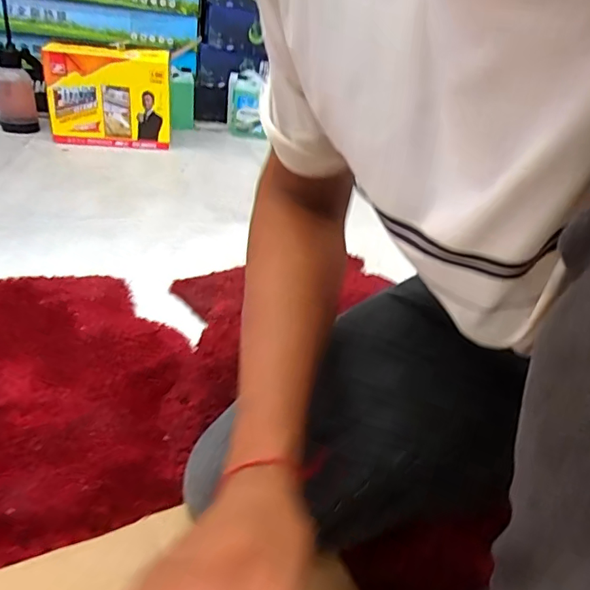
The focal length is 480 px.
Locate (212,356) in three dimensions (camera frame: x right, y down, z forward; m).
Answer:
(-0.114, 0.084, 0.663)

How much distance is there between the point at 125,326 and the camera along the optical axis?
0.769 m

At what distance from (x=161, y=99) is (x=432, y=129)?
1598 mm

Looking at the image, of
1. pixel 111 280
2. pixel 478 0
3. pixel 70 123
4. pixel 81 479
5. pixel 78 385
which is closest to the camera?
pixel 478 0

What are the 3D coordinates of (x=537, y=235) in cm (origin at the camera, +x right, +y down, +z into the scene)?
(9.1, -2.2, 18.0)

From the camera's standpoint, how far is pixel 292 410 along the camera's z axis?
322 millimetres

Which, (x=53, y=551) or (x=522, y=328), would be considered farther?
(x=53, y=551)

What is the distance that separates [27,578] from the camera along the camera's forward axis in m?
0.439

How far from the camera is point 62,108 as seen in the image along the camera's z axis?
5.024 feet

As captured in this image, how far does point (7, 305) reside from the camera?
29.64 inches

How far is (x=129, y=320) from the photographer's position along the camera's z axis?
78.4cm

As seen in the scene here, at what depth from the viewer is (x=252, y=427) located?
12.21 inches

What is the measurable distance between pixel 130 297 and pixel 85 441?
0.340 metres

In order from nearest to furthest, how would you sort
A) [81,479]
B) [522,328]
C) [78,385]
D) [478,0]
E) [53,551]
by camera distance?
[478,0] < [522,328] < [53,551] < [81,479] < [78,385]

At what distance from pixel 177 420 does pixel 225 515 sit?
33.2cm

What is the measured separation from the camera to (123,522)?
1.617 ft

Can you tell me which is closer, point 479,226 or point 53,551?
point 479,226

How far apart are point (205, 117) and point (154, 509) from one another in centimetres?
172.2

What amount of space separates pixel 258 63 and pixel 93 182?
96.5 cm

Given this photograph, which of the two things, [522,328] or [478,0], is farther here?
[522,328]

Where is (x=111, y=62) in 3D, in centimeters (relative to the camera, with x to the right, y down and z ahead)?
(-58.8, -74.5, 154.7)

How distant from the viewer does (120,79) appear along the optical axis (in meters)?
1.553

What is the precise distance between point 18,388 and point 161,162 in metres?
1.189
